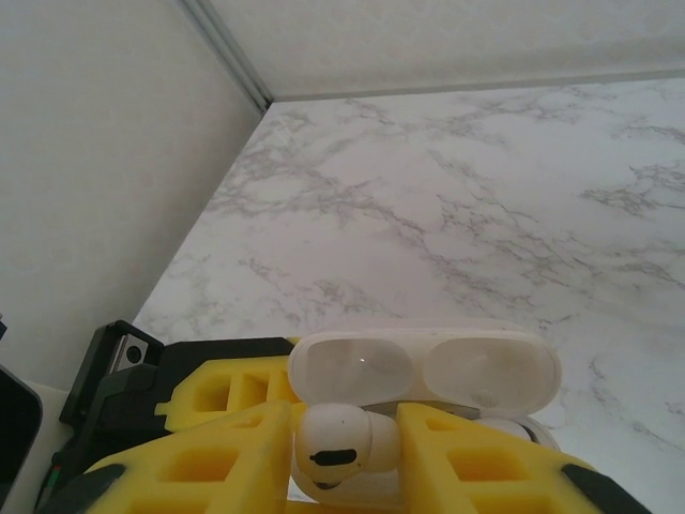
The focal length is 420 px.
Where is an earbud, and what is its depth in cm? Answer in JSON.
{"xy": [344, 441], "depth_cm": 8.0}
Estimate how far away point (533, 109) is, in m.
0.523
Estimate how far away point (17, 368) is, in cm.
57.3
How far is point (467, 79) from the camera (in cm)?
61.3
